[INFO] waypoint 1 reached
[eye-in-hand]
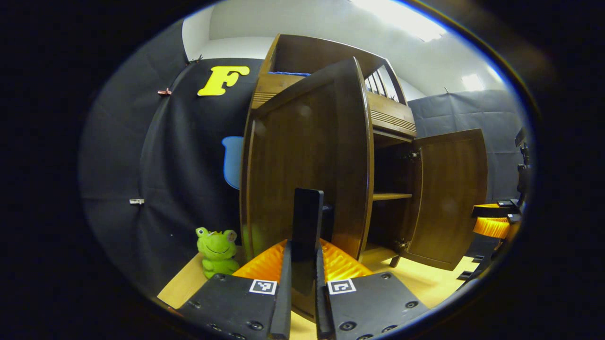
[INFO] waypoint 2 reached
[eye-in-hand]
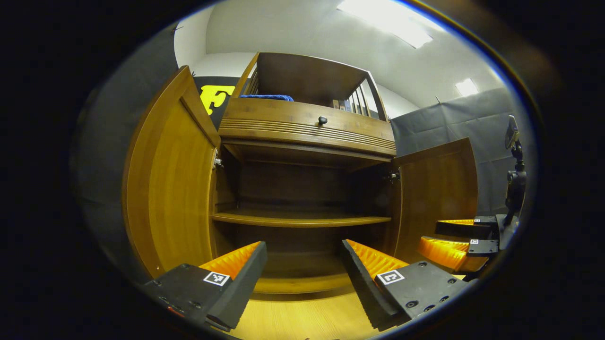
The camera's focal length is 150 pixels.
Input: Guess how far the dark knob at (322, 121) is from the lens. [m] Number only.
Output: 0.405
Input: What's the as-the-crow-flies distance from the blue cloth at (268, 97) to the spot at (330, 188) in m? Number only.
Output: 0.560
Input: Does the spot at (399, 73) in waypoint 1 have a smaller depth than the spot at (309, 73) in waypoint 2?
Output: No
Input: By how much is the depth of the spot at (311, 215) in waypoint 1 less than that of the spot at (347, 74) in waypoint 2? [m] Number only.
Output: 0.511
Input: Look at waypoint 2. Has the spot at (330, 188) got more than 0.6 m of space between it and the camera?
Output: Yes
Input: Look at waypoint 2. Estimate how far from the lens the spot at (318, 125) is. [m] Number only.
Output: 0.417
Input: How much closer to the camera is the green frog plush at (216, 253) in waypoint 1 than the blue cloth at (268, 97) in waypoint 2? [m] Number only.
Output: 0.091
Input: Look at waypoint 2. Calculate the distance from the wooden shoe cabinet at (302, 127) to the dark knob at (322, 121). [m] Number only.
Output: 0.061
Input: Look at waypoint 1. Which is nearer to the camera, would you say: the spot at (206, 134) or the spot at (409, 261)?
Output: spot at (409, 261)
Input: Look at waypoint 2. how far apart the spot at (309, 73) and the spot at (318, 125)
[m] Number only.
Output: 0.503
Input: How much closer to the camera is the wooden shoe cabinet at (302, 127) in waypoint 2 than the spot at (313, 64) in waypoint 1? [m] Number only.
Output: 0.249
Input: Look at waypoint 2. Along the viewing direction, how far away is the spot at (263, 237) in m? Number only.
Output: 0.674
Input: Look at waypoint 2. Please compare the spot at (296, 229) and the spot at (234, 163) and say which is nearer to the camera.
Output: spot at (234, 163)
